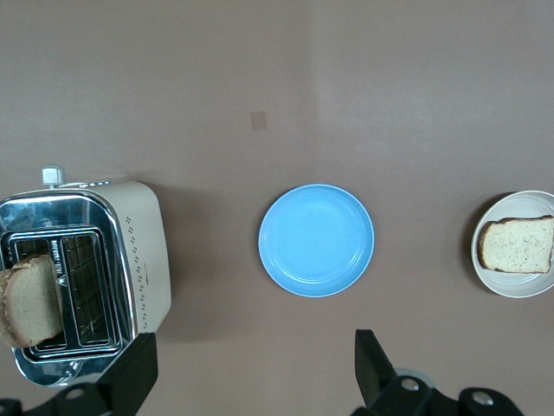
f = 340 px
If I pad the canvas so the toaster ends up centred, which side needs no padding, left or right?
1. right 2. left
1.
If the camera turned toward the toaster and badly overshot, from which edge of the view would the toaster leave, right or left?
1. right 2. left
1.
